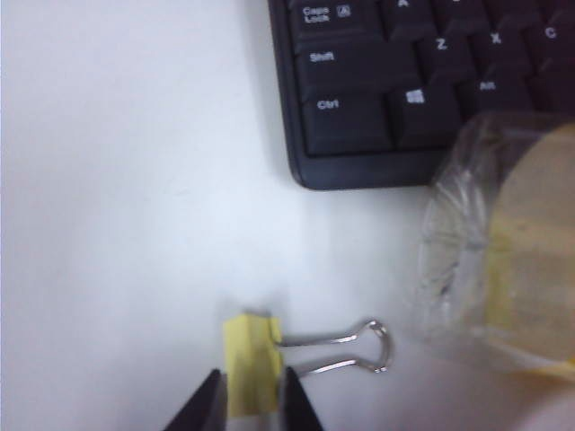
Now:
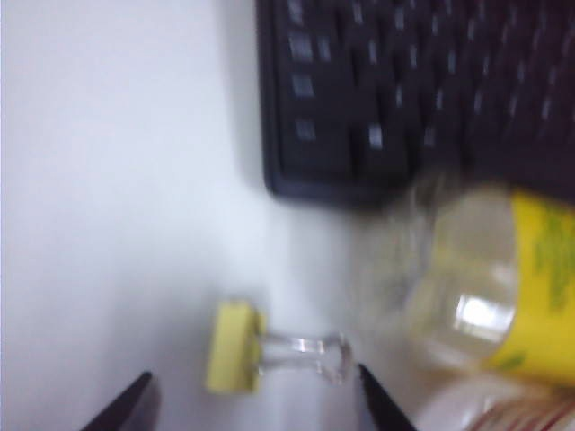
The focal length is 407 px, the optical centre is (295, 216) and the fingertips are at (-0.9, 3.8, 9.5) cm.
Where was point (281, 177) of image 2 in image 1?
[308, 163]
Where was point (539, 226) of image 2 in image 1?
out of view
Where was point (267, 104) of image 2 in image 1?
[284, 80]
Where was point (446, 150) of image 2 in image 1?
[512, 90]
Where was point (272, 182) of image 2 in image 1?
[299, 172]
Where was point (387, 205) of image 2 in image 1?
[436, 172]
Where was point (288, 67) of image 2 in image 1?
[304, 33]
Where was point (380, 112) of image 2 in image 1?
[418, 60]
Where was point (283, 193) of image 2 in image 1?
[312, 182]
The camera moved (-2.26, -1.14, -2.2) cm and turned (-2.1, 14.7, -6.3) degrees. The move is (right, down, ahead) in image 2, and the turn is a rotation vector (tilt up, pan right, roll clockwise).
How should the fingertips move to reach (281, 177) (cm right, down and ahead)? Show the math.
Match in image 1: (308, 163)
Lens distortion: small
Corrected for the turn = (308, 163) rotated by (2.1, -14.7, 6.3) degrees = (209, 142)
Parallax in x = 209 - 281 = -72 px
Pixels from centre = 209 - 295 = -86 px
Depth = (focal length * move right - pixels from centre * move ahead) / parallax = (407 * (-2.26) - (-86) * (-2.2)) / (-72) = (-919.82 - 189.2) / (-72) = -1109.02 / (-72) = 15.4 cm
Right of the camera = (x - centre x) * depth / focal length = (281 - 295) * 15.4 / 407 = -0.5 cm
Down from the camera = (y - centre y) * depth / focal length = (177 - 216) * 15.4 / 407 = -1.5 cm
From the fingertips = (right, down, depth) - fingertips = (-0.5, -1.5, 15.4) - (-0.9, 3.8, 9.5) = (0.4, -5.3, 5.9) cm
Between the fingers? no
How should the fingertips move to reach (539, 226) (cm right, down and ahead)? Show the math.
Match in image 1: out of view, so can't triangulate
Depth ~ 11.5 cm
Right of the camera = (x - centre x) * depth / focal length = (539 - 295) * 11.5 / 407 = 6.9 cm
Down from the camera = (y - centre y) * depth / focal length = (226 - 216) * 11.5 / 407 = 0.3 cm
From the fingertips = (right, down, depth) - fingertips = (6.9, 0.3, 11.5) - (-0.9, 3.8, 9.5) = (7.8, -3.5, 2.0) cm
Between the fingers? no
